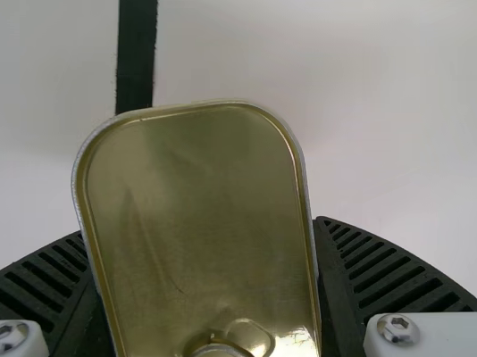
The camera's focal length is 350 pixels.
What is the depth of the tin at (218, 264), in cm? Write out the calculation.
True size ≈ 5.5 cm
Edges: (94, 278), (315, 254)
Size in the image = √((315 - 94)² + (278 - 254)²) = 222 px
Distance = focal length · true size / size in the image = 350 · 5.5 / 222 = 8.7 cm
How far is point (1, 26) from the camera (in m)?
0.17
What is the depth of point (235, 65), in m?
0.19
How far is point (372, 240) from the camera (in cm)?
9.7
